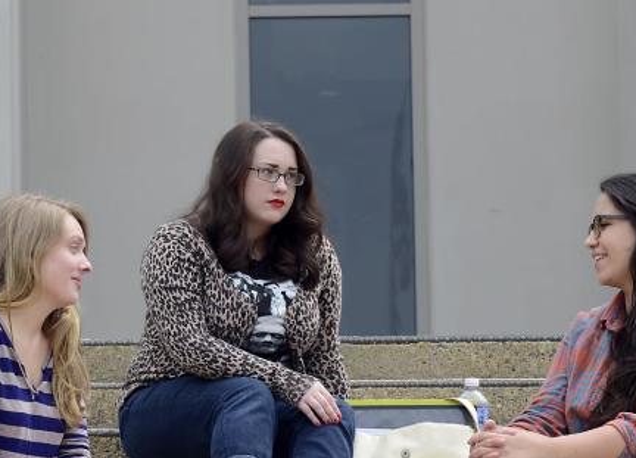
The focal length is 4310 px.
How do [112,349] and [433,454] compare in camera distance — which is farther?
[112,349]

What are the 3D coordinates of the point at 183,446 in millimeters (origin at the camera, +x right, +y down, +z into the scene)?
(-337, 544, 10762)

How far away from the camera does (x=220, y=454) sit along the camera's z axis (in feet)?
33.8

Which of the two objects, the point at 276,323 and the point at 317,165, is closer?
the point at 276,323

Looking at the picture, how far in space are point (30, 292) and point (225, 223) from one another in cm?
159

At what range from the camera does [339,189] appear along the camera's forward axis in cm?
1957

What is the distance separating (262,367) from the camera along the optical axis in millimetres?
10807

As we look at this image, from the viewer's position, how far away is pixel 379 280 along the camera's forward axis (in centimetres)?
1960

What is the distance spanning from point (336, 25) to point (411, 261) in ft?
3.73

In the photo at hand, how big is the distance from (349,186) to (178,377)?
8708 mm

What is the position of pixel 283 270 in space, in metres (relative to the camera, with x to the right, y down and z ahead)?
(-0.09, 0.11, 11.40)

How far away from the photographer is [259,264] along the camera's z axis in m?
11.4

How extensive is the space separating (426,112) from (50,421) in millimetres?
9898

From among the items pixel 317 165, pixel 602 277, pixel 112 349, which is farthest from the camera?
pixel 317 165

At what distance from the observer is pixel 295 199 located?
37.6 ft

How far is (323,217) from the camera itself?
38.3 feet

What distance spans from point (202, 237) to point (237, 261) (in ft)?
0.41

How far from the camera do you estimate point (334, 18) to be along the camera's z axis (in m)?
19.7

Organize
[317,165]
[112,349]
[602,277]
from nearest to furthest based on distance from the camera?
[602,277] < [112,349] < [317,165]

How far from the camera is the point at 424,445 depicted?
35.6 feet

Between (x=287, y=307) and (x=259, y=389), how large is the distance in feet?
1.93

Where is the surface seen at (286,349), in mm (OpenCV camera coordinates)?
(-83, 315, 11238)
